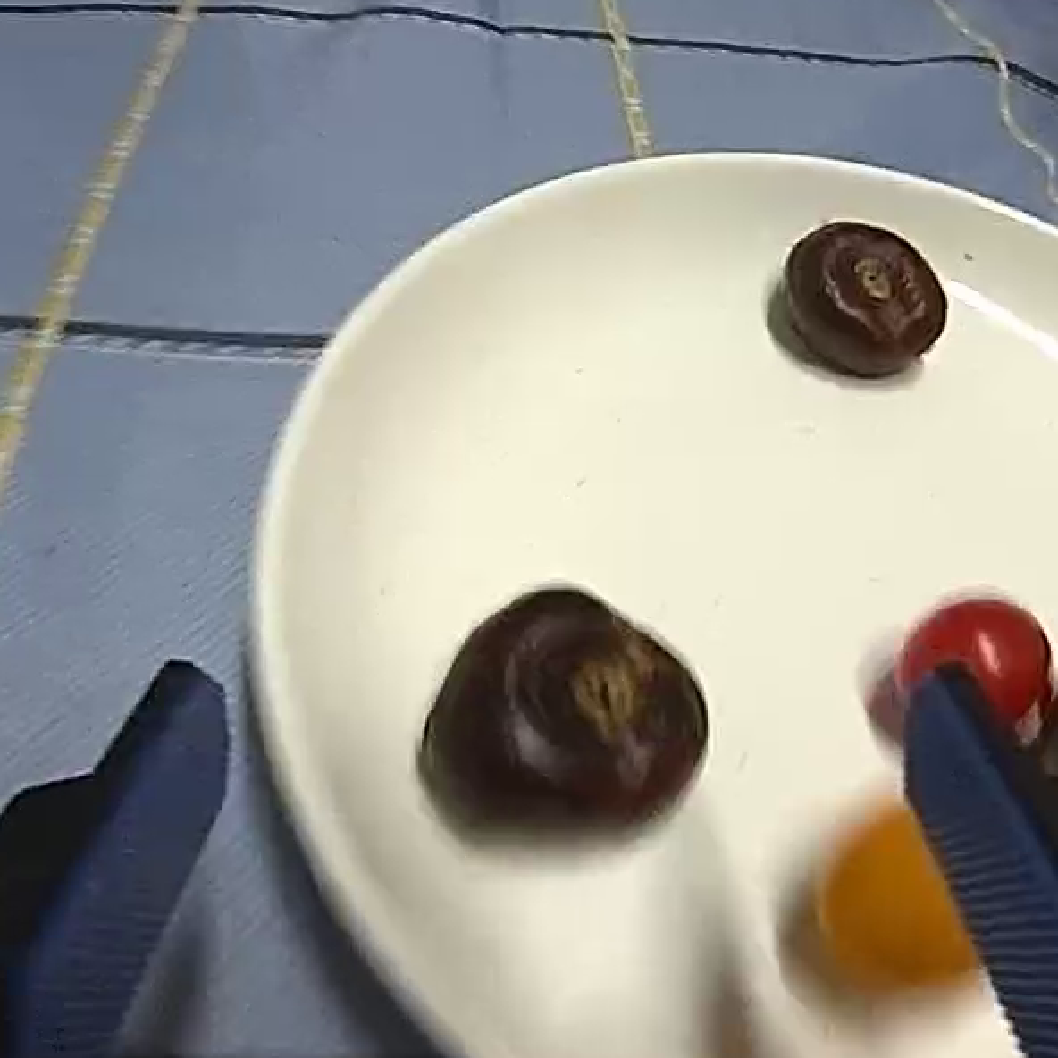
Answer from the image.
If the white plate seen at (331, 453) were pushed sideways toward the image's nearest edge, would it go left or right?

Left.

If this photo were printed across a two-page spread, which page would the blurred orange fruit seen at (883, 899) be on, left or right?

Right.

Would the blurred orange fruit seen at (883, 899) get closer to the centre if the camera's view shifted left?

No.

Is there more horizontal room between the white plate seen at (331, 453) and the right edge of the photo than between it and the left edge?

Yes.

